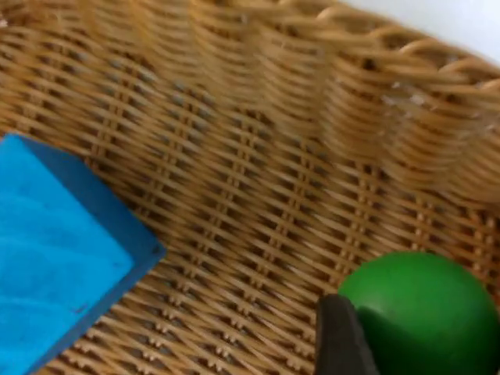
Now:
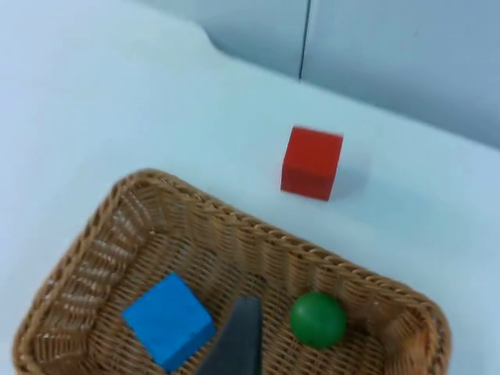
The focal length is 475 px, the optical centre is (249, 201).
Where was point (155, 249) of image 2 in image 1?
[9, 64]
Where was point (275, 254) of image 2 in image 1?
[299, 61]
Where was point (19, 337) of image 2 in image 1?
out of view
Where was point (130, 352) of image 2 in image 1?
out of view
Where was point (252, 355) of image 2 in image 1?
on the gripper
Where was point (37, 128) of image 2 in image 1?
out of view
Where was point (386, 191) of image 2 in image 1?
out of view
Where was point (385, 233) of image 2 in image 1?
out of view
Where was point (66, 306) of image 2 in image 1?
out of view
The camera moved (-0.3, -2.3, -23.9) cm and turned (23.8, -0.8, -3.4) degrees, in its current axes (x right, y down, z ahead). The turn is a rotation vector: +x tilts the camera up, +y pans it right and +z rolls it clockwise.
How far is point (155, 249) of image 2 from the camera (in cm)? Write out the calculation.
In image 1: (9, 64)
Lens distortion: small
With the camera's turn undone = (9, 64) rotated by (-23.8, 0.8, 3.4) degrees = (28, 252)
Parallax in x = 28 - 155 = -127 px
Pixels from centre = 28 - 249 = -221 px
Depth = (focal length · move right - pixels from centre · move ahead) / parallax = (475 · (-0.3) - (-221) · (-23.9)) / (-127) = (-142.5 - 5281.9) / (-127) = -5424.4 / (-127) = 42.7 cm
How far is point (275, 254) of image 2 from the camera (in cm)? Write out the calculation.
In image 1: (299, 61)
Lens distortion: small
With the camera's turn undone = (299, 61) rotated by (-23.8, 0.8, 3.4) degrees = (306, 266)
Parallax in x = 306 - 275 = 31 px
Pixels from centre = 306 - 249 = 57 px
Depth = (focal length · move right - pixels from centre · move ahead) / parallax = (475 · (-0.3) - 57 · (-23.9)) / 31 = (-142.5 - (-1362.3)) / 31 = 1219.8 / 31 = 39.3 cm
